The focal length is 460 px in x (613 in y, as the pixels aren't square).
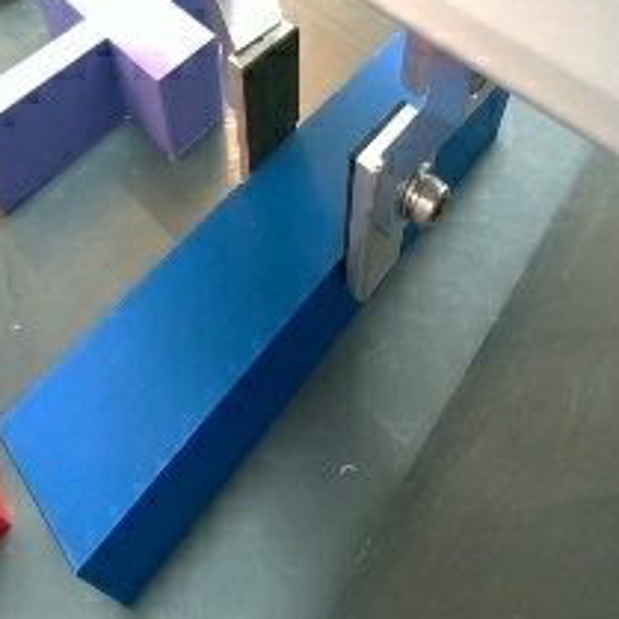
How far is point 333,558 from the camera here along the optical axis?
132 millimetres

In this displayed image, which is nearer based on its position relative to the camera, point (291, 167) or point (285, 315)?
point (285, 315)

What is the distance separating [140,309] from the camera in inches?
4.75

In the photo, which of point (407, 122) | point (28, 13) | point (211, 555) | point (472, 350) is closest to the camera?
point (407, 122)

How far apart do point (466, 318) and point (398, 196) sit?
0.223 ft

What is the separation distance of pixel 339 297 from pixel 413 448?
1.69 inches

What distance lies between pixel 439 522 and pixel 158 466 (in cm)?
6.8

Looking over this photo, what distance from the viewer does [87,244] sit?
177mm

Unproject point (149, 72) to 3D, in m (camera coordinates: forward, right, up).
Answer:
(0.175, -0.061, 0.068)

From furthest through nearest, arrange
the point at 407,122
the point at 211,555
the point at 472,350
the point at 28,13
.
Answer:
the point at 28,13, the point at 472,350, the point at 211,555, the point at 407,122

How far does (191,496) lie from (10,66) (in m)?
0.20

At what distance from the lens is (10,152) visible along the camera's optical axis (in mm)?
173

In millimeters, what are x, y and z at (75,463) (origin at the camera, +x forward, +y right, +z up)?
(104, -54, -27)

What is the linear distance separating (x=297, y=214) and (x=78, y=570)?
0.09m

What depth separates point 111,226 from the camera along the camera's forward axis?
18.1 cm

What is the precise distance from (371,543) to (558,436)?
52 mm

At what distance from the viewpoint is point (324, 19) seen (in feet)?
0.80

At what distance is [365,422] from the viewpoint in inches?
5.88

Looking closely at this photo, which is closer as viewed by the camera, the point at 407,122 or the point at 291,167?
the point at 407,122

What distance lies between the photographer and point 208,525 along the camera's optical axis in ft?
0.44

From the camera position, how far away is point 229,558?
0.13 metres

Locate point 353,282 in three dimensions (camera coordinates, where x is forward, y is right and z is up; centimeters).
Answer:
(13.4, 1.3, 0.6)
